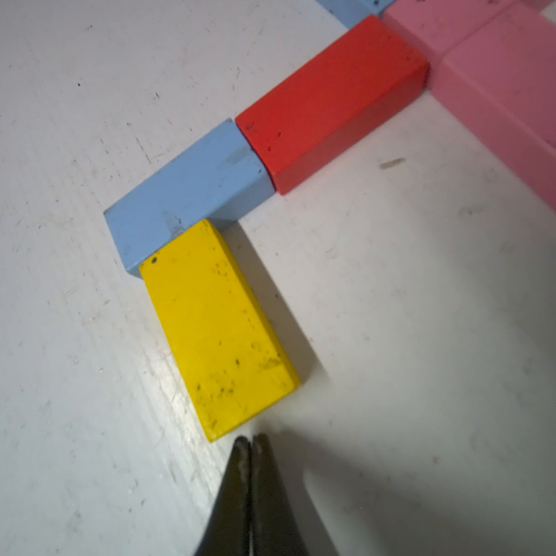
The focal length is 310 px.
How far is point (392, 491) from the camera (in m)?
0.09
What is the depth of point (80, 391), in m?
0.12
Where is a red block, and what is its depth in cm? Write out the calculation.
Location: (363, 78)
Opposite edges: (307, 63), (361, 137)
Apparent size = √((361 - 307)² + (137 - 63)²) = 92 px
Physical size ≈ 3.2 cm
Distance from the camera = focal length × physical size / apparent size = 310 × 3.2 / 92 = 10.8 cm
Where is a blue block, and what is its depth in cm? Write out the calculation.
Location: (215, 182)
Opposite edges: (117, 249), (255, 153)
Apparent size = √((255 - 117)² + (249 - 153)²) = 168 px
Physical size ≈ 6.0 cm
Distance from the camera = focal length × physical size / apparent size = 310 × 6.0 / 168 = 11.1 cm
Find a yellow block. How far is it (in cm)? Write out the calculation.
Location: (233, 363)
Opposite edges: (165, 246), (256, 414)
Apparent size = √((256 - 165)² + (414 - 246)²) = 191 px
Physical size ≈ 5.9 cm
Distance from the camera = focal length × physical size / apparent size = 310 × 5.9 / 191 = 9.6 cm
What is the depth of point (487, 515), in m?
0.08
